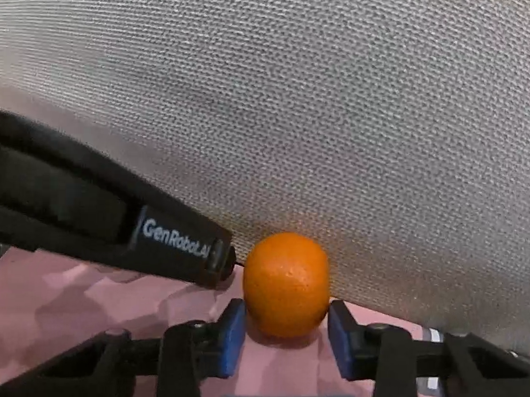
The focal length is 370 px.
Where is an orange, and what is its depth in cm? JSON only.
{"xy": [287, 268], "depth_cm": 12.7}
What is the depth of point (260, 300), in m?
0.13
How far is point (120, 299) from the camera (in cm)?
14.6
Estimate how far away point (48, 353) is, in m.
0.12
